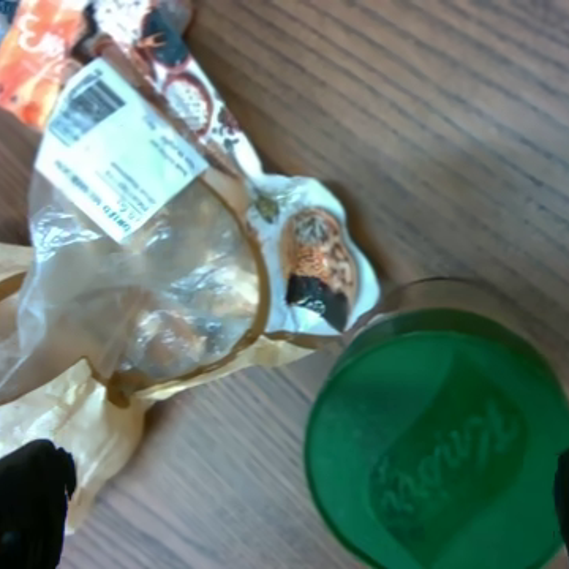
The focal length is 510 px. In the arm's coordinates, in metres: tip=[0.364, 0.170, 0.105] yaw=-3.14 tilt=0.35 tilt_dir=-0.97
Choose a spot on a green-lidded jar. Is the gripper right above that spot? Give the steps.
Green-lidded jar: at (441, 435)
Spot straight below the gripper: (346, 413)
Gap right in the picture ~ 0.022 m
Gap up in the picture ~ -0.003 m
Picture right, in the arm's axes = (cos(yaw), sin(yaw)) = (cos(-3.14), sin(-3.14)) = (-1.000, -0.002)
Picture up, in the arm's axes = (-sin(yaw), cos(yaw)) = (0.002, -1.000)
Move = gap right * picture right + gap up * picture up = 0.022 * (-1.000, -0.002) + (-0.003) * (0.002, -1.000) = (-0.022, 0.003) m
New position = tip + move = (0.364, 0.170) + (-0.022, 0.003) = (0.342, 0.173) m
Length of the move = sqrt((-0.022)**2 + 0.003**2) = 0.022 m
Lined up (within 0.02 m)? 0.022 >= 0.02, so no
